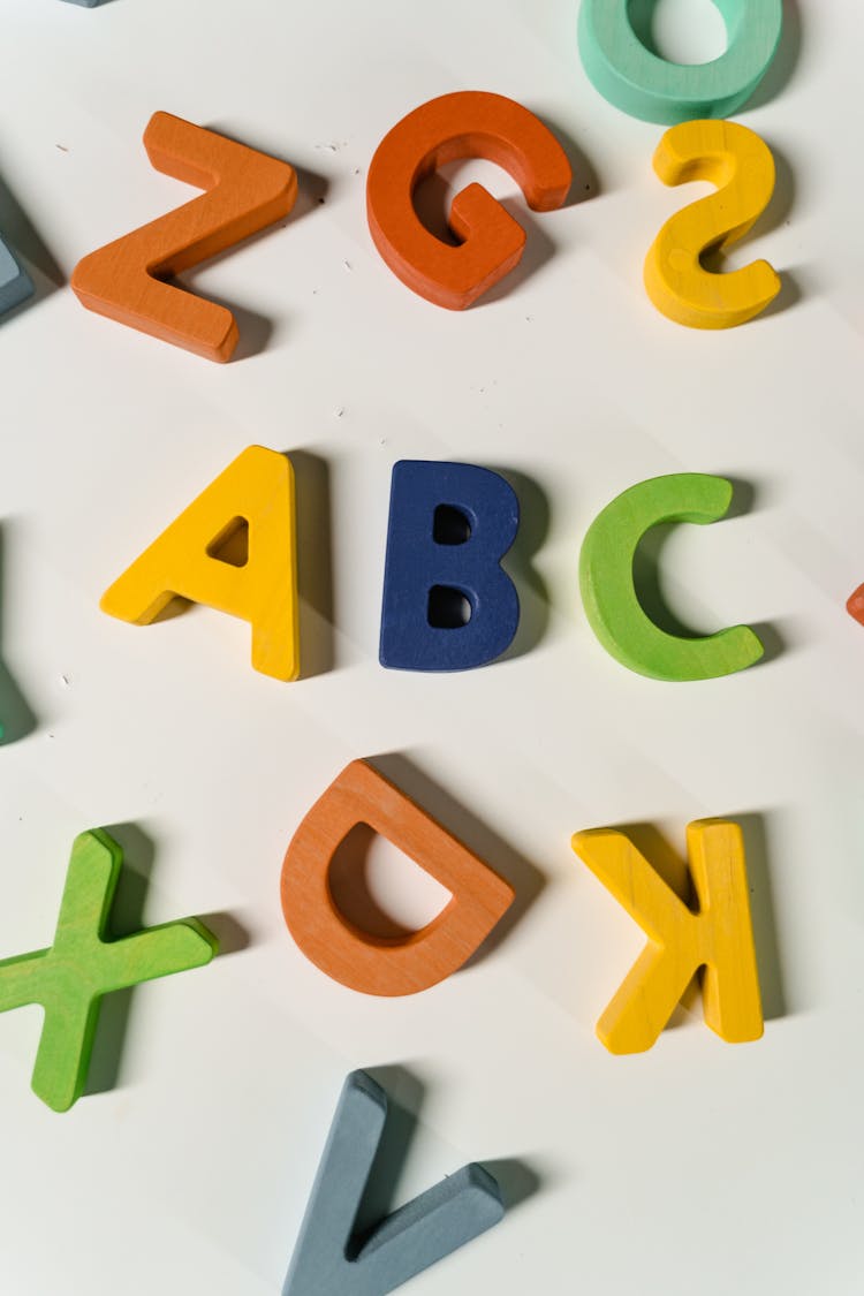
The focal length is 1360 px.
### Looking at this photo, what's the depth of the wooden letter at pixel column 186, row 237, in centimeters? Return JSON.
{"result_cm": 33.3}

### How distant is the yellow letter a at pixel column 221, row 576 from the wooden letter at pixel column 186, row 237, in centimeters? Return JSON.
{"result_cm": 8.4}

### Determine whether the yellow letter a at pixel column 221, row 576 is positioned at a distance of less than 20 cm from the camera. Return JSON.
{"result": false}

